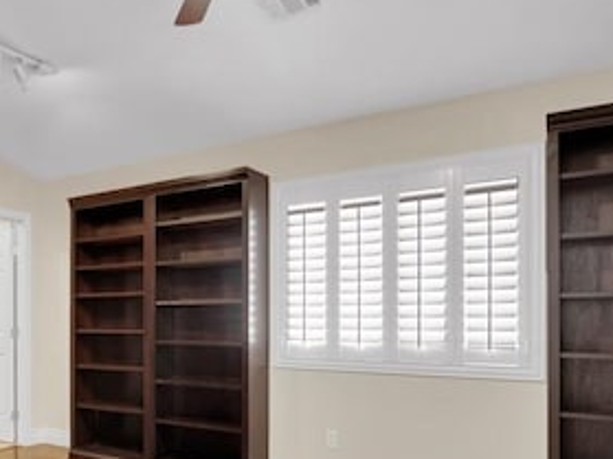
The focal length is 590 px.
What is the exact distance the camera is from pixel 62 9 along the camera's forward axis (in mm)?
3266

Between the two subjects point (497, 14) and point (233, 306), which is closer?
point (497, 14)

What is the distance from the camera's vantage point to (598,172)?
3.53m

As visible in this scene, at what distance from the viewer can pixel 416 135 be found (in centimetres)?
414

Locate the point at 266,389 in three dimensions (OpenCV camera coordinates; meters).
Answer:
(-0.30, 1.19, 4.30)

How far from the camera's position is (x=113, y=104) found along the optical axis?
14.0 feet

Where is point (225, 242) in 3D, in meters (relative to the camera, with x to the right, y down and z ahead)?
(-0.66, 0.11, 4.62)

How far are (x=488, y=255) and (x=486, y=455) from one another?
1178mm

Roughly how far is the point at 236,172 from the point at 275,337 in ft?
4.02

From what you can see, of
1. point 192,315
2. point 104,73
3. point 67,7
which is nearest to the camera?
point 67,7

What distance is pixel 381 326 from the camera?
159 inches

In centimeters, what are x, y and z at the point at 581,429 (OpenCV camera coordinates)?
(142, 110, 352)

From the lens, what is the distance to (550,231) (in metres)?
3.52

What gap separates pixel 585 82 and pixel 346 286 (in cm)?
169

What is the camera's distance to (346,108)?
13.8 ft

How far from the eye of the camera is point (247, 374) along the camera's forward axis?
4.07m

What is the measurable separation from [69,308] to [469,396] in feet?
11.1

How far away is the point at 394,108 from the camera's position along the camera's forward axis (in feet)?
13.7

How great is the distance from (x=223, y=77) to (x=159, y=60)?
422mm

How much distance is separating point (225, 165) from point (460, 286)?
1.98 metres

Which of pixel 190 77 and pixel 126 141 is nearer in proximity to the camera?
pixel 190 77

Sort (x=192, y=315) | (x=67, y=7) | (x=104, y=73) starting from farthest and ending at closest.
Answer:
(x=192, y=315) > (x=104, y=73) > (x=67, y=7)

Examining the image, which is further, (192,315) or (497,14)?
(192,315)
